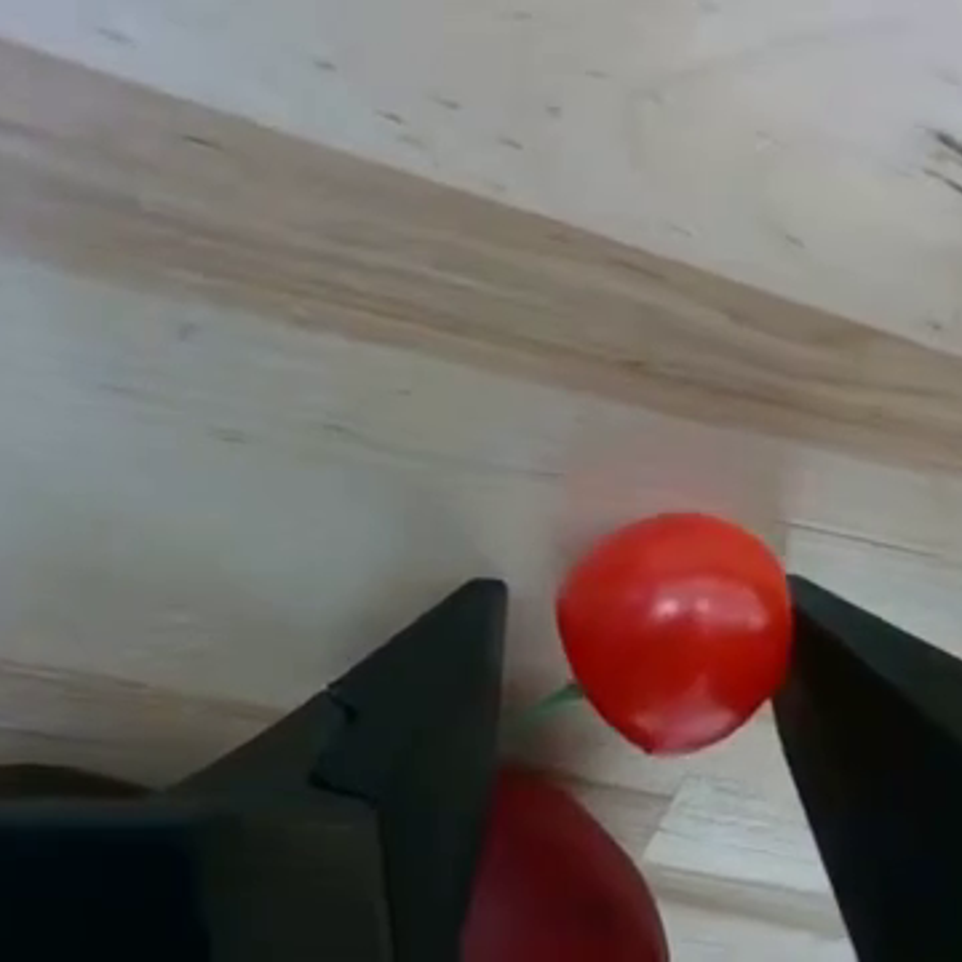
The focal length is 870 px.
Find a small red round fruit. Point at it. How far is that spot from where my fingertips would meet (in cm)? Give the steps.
Where the fingertips would meet: pixel (650, 626), depth ≈ 10.9 cm
Small red round fruit: pixel (674, 597), depth ≈ 8.8 cm
Ahead = object depth - fingertip depth = 8.8 - 10.9 = -2.1 cm
Right of the fingertips ≈ 0.0 cm
Down from the fingertips ≈ -0.6 cm
Distance = √(ahead² + right² + down²) = √((-2.1)² + 0.0² + (-0.6)²) = 2.2 cm
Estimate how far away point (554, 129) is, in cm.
8.2
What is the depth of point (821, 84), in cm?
8.1
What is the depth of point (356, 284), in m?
0.087
